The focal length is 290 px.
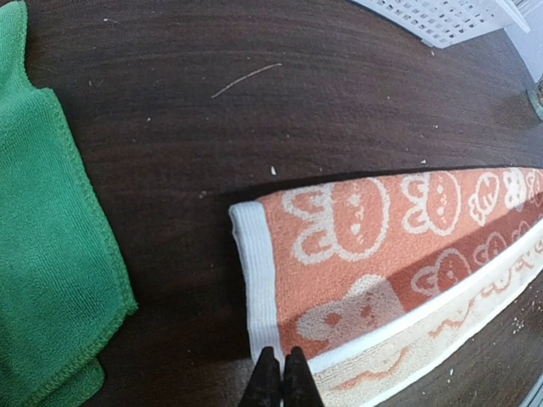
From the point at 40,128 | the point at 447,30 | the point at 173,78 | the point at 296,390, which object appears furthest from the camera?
the point at 447,30

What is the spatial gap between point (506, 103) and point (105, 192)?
482mm

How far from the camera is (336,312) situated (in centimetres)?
13.7

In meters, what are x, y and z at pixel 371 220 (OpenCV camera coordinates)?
(0.051, 0.004, 0.150)

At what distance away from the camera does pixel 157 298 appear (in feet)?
0.379

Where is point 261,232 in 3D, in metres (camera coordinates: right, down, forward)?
(-0.008, 0.009, 0.127)

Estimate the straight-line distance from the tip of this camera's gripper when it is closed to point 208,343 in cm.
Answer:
4.2

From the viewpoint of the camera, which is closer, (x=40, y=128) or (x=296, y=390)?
(x=296, y=390)

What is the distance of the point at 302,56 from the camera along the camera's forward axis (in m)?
0.177

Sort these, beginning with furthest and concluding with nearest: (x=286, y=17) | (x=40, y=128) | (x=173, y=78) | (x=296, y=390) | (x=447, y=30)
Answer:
(x=447, y=30) > (x=286, y=17) > (x=173, y=78) > (x=40, y=128) > (x=296, y=390)

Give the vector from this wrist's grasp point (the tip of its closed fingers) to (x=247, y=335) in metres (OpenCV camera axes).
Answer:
(-0.016, 0.005, 0.032)

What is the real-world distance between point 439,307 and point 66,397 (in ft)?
0.688

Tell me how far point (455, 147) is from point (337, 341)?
196 mm

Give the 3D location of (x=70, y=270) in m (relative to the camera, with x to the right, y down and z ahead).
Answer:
(-0.090, 0.026, 0.099)

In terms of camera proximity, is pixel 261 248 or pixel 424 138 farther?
pixel 424 138

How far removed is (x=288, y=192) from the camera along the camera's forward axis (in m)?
0.135

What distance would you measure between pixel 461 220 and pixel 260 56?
0.611ft

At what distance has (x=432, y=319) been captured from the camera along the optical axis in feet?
0.500

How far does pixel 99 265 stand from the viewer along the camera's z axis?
0.348ft

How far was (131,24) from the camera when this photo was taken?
0.140m

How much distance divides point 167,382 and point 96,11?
227 mm

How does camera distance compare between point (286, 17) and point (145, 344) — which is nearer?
point (145, 344)

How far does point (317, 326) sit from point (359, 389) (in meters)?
0.047

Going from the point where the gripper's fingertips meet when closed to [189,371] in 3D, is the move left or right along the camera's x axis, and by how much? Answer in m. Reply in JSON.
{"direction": "left", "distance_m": 0.042}

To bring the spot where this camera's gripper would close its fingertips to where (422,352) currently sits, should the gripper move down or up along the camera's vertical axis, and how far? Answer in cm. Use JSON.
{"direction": "down", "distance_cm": 3.4}

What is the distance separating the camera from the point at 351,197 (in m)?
0.147

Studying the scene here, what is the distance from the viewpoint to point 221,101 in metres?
0.149
